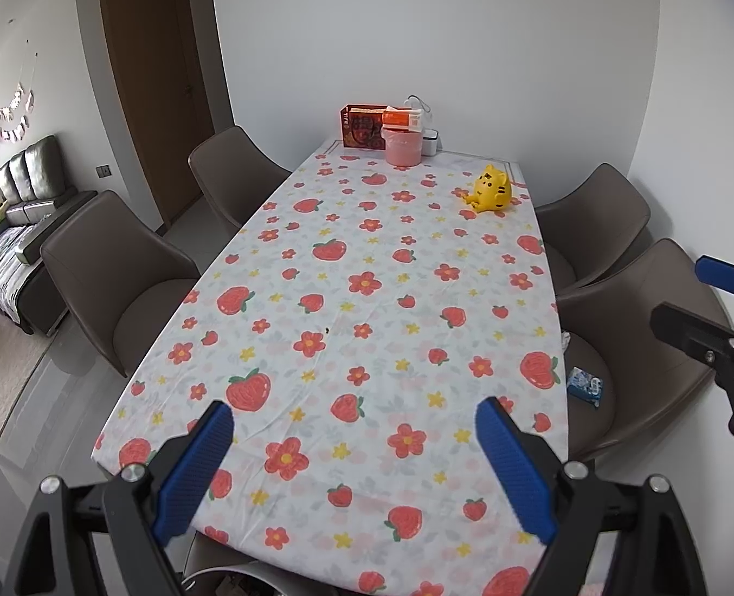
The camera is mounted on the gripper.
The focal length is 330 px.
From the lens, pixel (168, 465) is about 73 millimetres away.
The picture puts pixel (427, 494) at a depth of 393 millimetres.
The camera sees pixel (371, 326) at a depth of 600 millimetres.
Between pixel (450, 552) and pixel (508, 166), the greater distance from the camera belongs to pixel (508, 166).
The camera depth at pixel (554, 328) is 587 millimetres.
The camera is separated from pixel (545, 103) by 943 millimetres.
